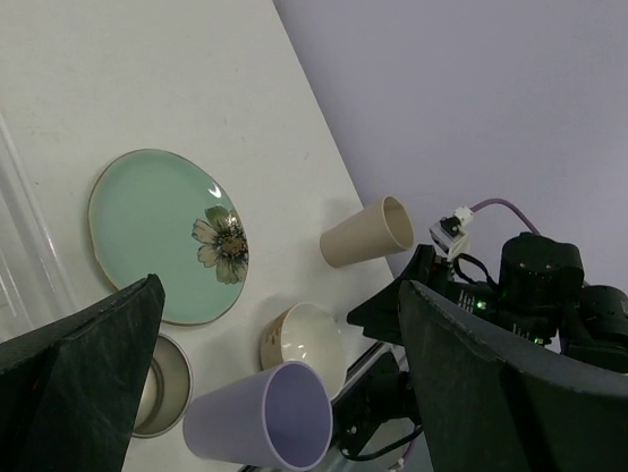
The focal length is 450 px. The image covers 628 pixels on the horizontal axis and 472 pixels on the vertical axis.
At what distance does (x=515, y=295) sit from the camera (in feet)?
1.461

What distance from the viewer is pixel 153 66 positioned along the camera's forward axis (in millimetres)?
563

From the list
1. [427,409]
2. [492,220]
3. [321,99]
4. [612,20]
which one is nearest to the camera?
[427,409]

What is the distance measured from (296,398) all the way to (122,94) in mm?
391

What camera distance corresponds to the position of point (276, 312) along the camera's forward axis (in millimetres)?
582

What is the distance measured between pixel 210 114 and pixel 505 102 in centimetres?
49.0

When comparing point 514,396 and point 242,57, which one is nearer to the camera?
point 514,396

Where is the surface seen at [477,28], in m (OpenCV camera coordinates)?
(0.276, -0.349, 0.753)

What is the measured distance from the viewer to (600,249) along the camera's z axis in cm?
72.7

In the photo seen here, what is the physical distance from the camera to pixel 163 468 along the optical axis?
1.307 ft

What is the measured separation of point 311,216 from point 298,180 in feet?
0.203

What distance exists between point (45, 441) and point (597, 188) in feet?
2.667

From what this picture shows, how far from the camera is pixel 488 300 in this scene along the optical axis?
48.2cm

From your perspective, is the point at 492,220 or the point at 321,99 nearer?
the point at 492,220

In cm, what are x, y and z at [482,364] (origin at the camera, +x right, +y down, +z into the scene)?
(3.1, 2.4, 8.3)

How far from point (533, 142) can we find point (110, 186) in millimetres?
655

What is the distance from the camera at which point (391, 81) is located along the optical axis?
846 mm

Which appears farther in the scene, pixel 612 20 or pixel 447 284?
pixel 612 20

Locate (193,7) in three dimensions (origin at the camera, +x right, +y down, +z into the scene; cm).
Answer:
(-18.6, -35.2, 67.0)

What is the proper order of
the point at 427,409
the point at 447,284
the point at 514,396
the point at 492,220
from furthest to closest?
the point at 492,220 → the point at 447,284 → the point at 427,409 → the point at 514,396

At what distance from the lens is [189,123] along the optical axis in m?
0.579

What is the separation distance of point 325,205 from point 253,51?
11.65 inches

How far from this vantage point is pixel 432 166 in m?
0.839
